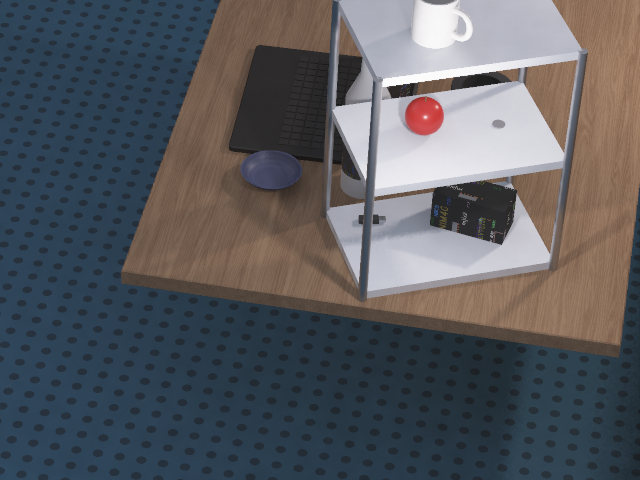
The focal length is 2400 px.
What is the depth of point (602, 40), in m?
4.459
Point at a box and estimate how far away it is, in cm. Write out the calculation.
Pixel: (474, 209)
Opposite edges: (432, 196), (513, 218)
Size in the image = √((513 − 432)² + (218 − 196)²) = 84 px
Physical size ≈ 14.0 cm
Depth = focal length × physical size ÷ size in the image = 2400 × 14.0 ÷ 84 = 400.0 cm
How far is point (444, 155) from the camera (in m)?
3.807
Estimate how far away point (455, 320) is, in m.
3.853
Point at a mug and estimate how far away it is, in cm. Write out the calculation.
Pixel: (438, 23)
Opposite edges: (411, 24), (472, 24)
Size in the image = 472 − 411 = 61 px
Physical size ≈ 9.7 cm
Depth = focal length × physical size ÷ size in the image = 2400 × 9.7 ÷ 61 = 381.6 cm
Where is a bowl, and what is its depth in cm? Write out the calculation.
Pixel: (271, 170)
Opposite edges: (241, 170), (301, 170)
Size in the image = 301 − 241 = 60 px
Physical size ≈ 10.2 cm
Depth = focal length × physical size ÷ size in the image = 2400 × 10.2 ÷ 60 = 408.0 cm
